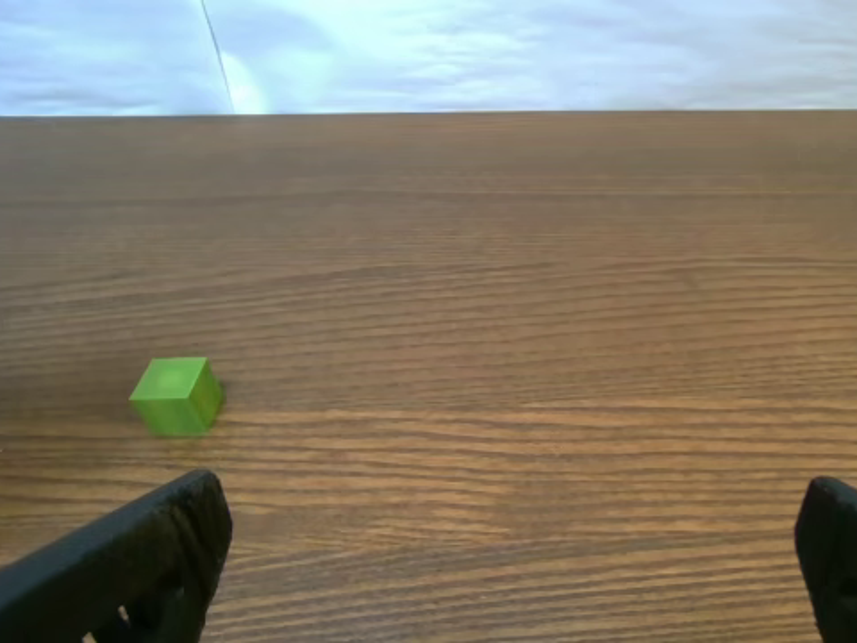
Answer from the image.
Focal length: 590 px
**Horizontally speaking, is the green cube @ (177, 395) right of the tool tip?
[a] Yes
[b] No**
b

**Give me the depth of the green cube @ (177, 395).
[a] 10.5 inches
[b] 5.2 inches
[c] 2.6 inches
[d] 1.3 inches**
a

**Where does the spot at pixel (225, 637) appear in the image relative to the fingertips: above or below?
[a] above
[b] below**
b

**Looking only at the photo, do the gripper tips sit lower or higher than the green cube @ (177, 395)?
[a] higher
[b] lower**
b

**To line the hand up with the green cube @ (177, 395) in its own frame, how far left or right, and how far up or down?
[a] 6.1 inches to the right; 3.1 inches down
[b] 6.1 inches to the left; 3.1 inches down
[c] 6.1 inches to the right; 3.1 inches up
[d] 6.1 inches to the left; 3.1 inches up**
b

